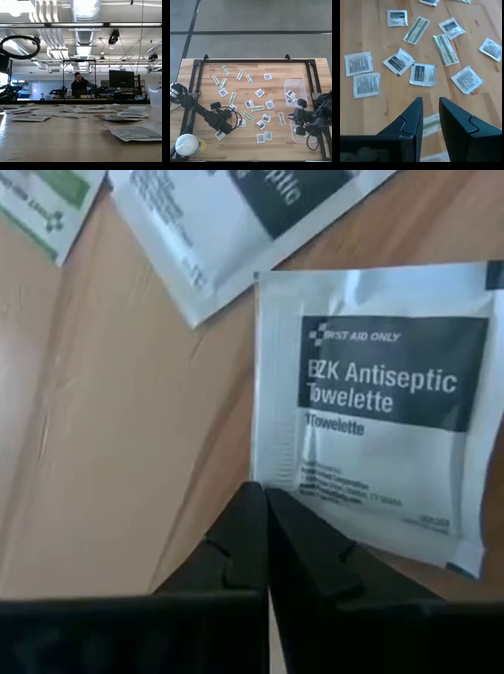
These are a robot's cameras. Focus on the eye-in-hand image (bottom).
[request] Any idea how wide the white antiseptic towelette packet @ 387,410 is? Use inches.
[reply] around 1.9 inches
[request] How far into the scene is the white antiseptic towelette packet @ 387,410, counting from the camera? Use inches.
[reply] around 3.6 inches
